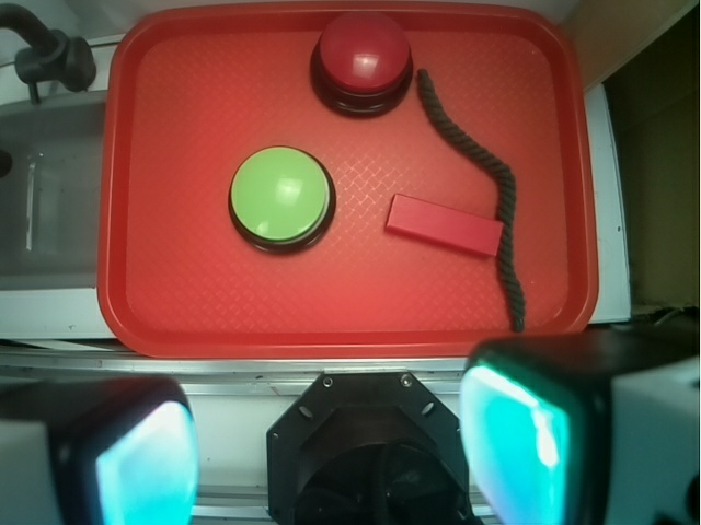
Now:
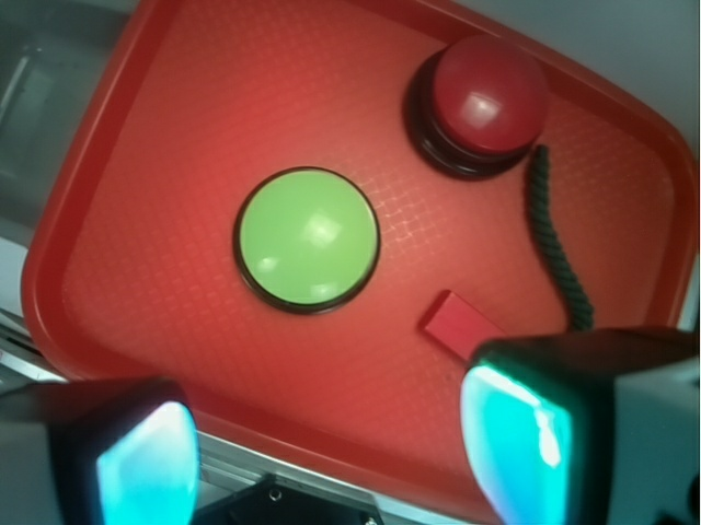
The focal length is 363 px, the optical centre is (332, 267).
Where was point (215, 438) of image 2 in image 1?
[271, 360]
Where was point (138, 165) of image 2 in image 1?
[149, 198]
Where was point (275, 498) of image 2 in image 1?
[328, 384]
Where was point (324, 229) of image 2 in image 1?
[290, 187]
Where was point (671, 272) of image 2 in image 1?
[566, 116]
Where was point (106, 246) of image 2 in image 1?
[148, 261]
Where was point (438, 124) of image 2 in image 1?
[337, 85]
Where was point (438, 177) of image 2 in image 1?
[356, 122]
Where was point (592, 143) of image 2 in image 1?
[460, 52]
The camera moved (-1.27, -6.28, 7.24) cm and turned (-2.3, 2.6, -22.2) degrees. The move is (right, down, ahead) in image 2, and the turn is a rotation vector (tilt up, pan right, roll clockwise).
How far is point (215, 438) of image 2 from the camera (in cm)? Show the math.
In image 1: (271, 360)
Lens distortion: small
Without the rotation = (271, 360) rotated by (2.3, -2.6, 22.2) degrees = (227, 313)
Disparity in y = 313 − 438 = -125 px
Pixels from centre = 313 − 267 = 46 px
Depth = (focal length × move down − pixels from centre × move ahead) ÷ disparity = (363 × (-6.28) − 46 × 7.24) ÷ (-125) = (-2279.64 − 333.04) ÷ (-125) = -2612.68 ÷ (-125) = 20.9 cm
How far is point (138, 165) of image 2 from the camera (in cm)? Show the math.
In image 1: (149, 198)
Lens distortion: small
Without the rotation = (149, 198) rotated by (2.3, -2.6, 22.2) degrees = (170, 112)
Disparity in y = 112 − 165 = -53 px
Pixels from centre = 112 − 267 = -155 px
Depth = (focal length × move down − pixels from centre × move ahead) ÷ disparity = (363 × (-6.28) − (-155) × 7.24) ÷ (-53) = (-2279.64 − (-1122.2)) ÷ (-53) = -1157.44 ÷ (-53) = 21.8 cm
